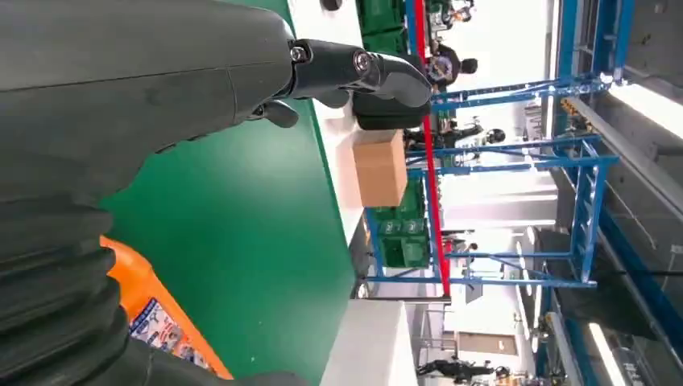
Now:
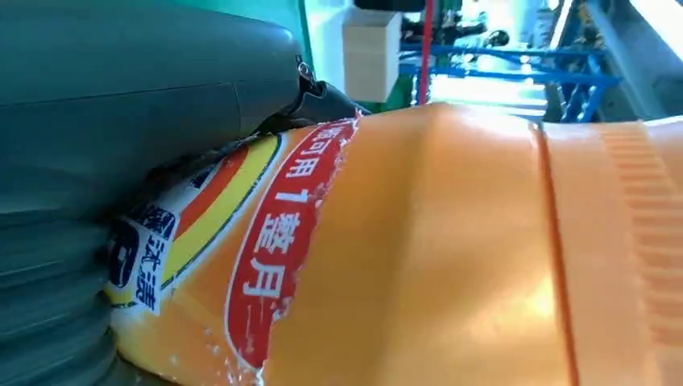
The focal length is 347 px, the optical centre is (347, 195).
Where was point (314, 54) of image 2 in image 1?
[331, 172]
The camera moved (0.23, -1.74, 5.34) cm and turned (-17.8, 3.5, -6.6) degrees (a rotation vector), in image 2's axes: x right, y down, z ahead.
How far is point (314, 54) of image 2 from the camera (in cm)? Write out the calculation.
Same point in image 1: (331, 172)
Lens distortion: small
With the camera's turn undone = (331, 172) rotated by (17.8, -3.5, 6.6) degrees = (317, 54)
Disparity in x = 317 - 314 = 3 px, too small to triangulate
Depth ~ 72.7 cm
